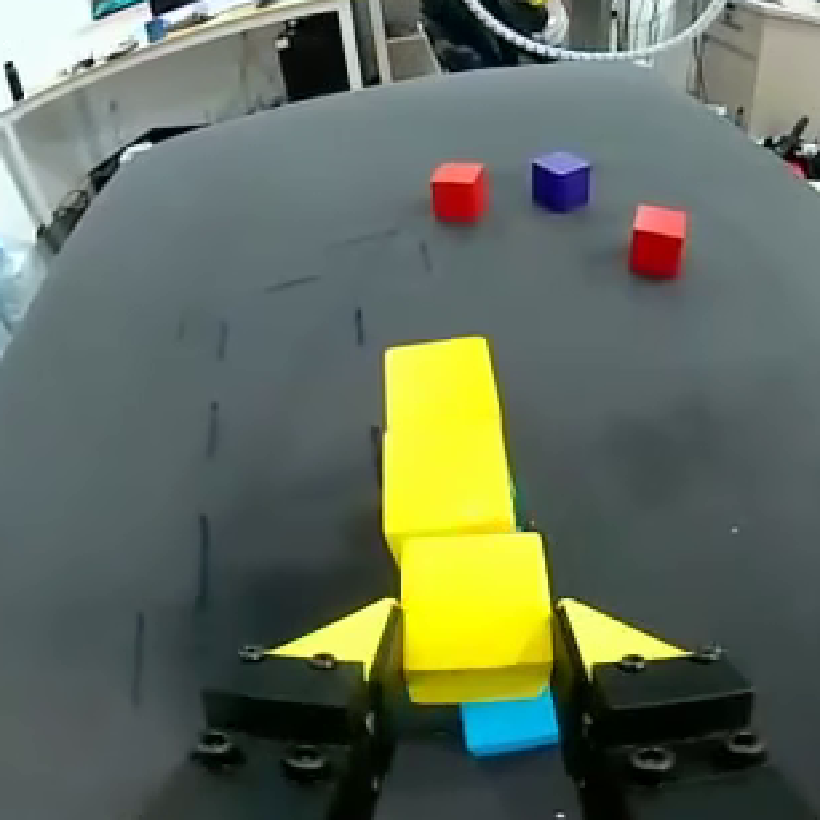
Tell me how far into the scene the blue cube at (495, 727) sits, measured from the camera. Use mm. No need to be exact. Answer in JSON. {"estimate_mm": 143}
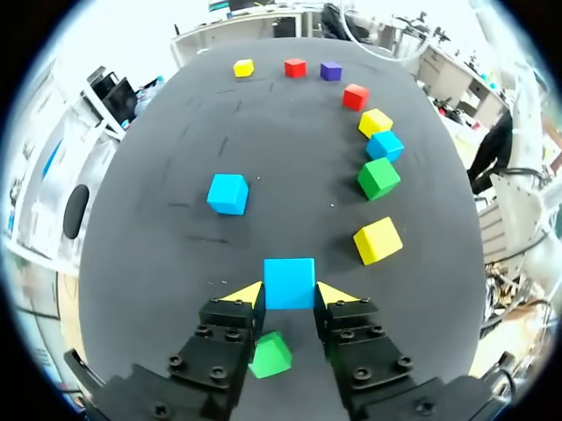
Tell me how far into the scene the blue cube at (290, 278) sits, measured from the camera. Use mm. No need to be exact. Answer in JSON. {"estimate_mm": 102}
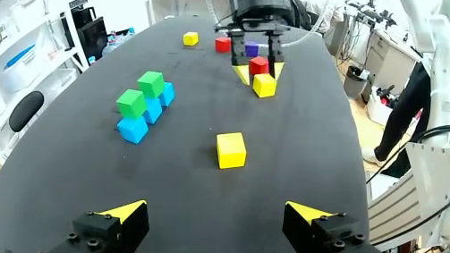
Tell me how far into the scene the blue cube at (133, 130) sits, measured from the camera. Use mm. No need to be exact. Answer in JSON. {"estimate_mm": 241}
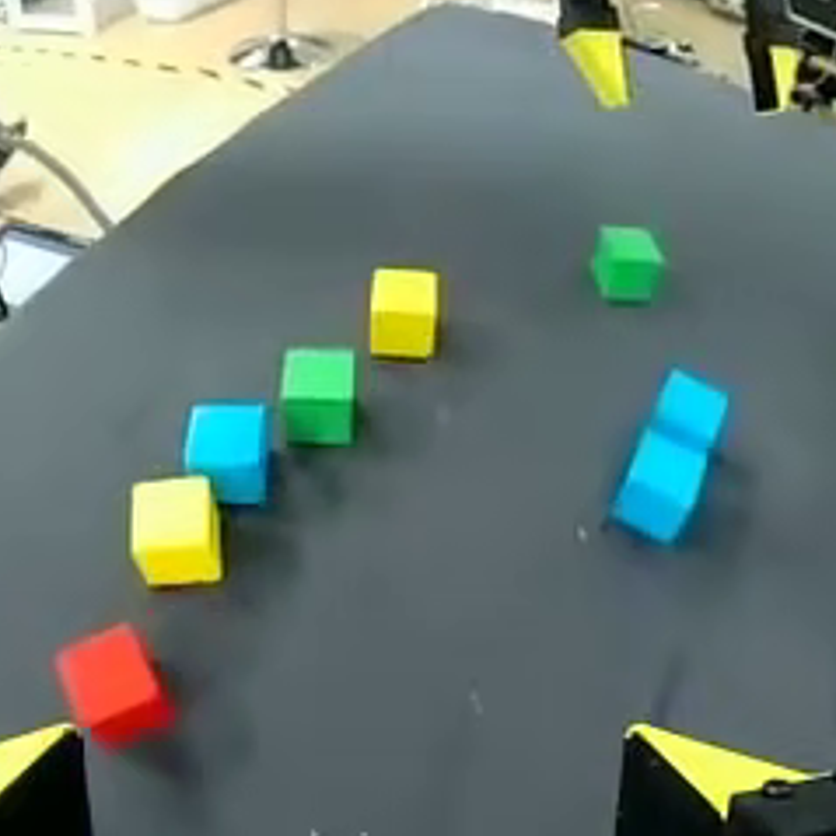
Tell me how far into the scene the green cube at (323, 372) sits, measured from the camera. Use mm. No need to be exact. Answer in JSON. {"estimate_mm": 314}
